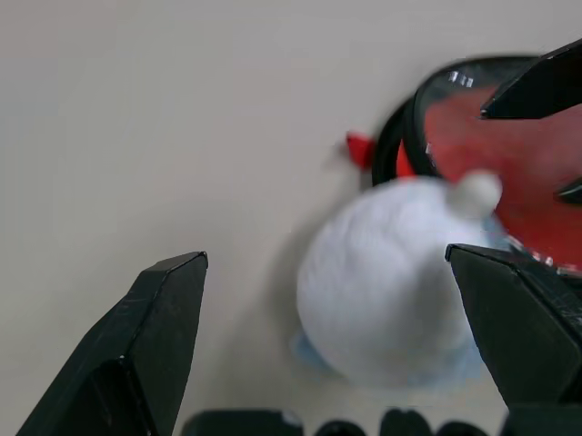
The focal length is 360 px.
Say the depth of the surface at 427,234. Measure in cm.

10.9 centimeters

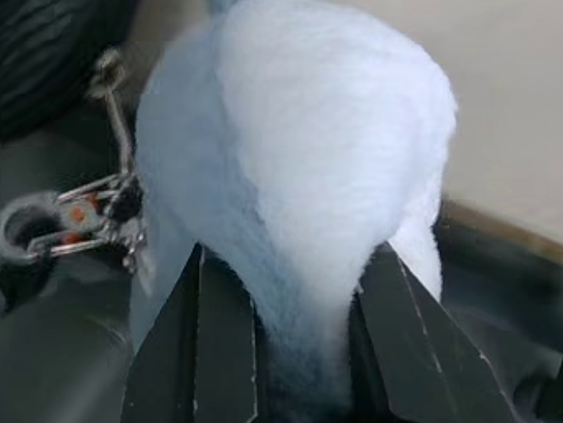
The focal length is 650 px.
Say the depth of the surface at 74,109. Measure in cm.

18.5 centimeters

